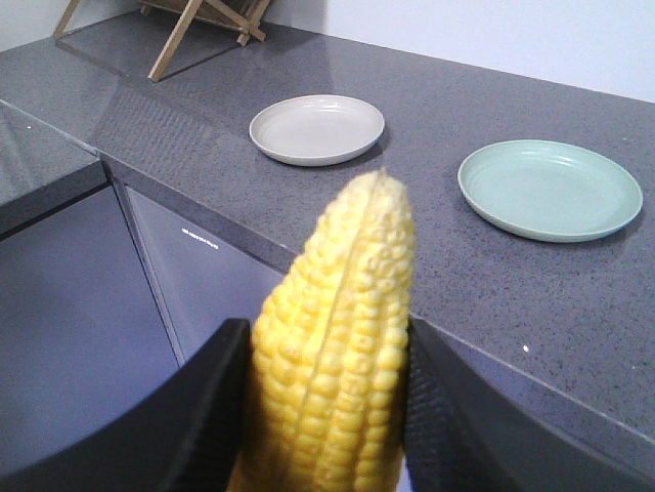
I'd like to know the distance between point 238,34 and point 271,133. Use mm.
493mm
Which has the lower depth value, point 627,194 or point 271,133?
Point 627,194
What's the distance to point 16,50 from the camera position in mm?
1150mm
